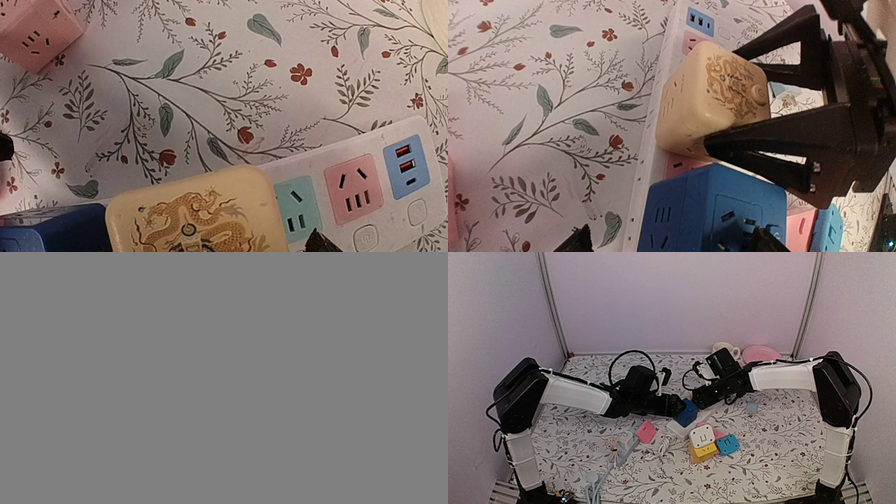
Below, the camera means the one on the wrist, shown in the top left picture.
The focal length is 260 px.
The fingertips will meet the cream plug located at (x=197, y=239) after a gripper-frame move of 0.6 cm left, 2.5 cm up and 1.3 cm back.
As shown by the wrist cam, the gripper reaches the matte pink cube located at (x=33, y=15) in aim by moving up.
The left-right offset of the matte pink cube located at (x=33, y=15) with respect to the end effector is 12.9 cm left.
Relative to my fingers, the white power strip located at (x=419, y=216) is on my right.
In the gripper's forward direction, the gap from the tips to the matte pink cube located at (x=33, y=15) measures 9.7 cm.
